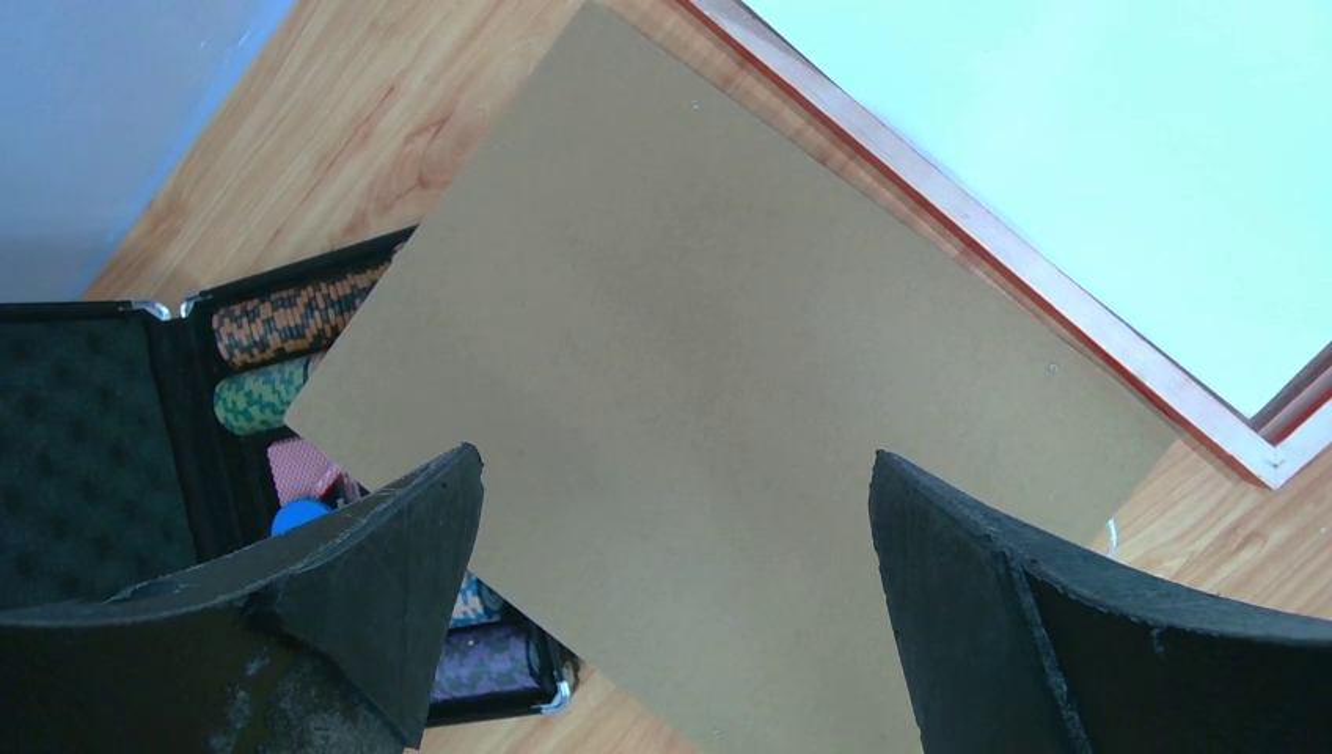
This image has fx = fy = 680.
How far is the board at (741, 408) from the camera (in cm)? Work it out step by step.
True span ≈ 30.3 cm
Edge pixels: (566, 645), (887, 212)
Span in the image = √((887 - 566)² + (645 - 212)²) = 539 px
Distance = focal length · true span / span in the image = 680 · 30.3 / 539 = 38.2 cm
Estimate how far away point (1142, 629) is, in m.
0.06
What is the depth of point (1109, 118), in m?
0.36
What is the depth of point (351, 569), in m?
0.09
